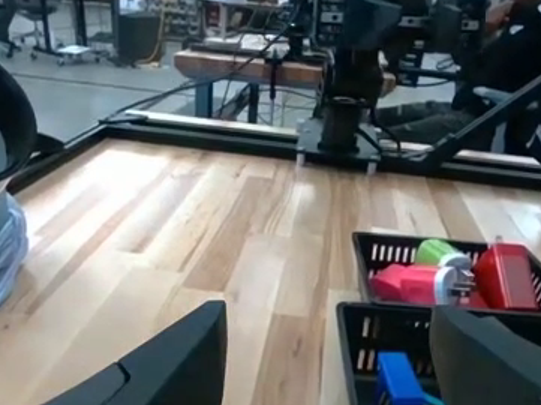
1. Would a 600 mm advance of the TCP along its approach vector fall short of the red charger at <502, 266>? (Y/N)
N
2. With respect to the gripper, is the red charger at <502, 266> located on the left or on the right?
right
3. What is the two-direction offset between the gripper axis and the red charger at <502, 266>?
163 mm to the right, 90 mm down
